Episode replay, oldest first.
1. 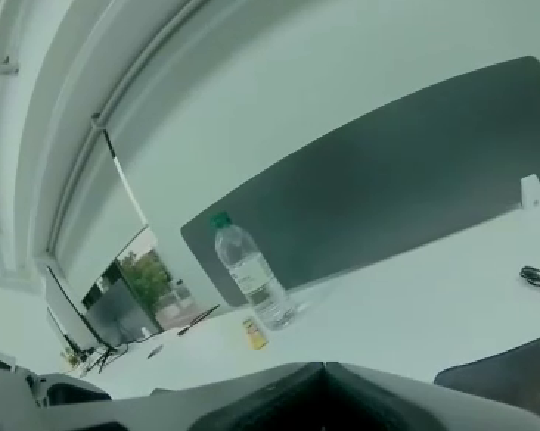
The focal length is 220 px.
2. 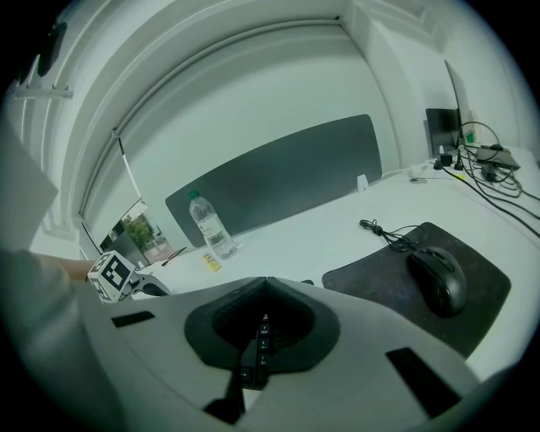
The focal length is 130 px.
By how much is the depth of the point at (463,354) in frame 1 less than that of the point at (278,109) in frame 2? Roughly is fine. 412 millimetres
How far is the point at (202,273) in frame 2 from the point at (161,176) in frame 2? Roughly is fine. 716 millimetres
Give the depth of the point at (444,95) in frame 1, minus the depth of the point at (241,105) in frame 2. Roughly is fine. -264 millimetres
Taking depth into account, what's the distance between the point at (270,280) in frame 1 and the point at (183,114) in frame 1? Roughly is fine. 746 millimetres
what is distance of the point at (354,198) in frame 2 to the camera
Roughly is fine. 371 millimetres
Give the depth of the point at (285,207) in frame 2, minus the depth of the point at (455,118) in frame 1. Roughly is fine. 158 millimetres
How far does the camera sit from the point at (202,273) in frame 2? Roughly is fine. 341 millimetres
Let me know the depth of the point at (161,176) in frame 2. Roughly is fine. 656 millimetres
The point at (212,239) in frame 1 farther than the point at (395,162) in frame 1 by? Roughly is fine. 182 millimetres
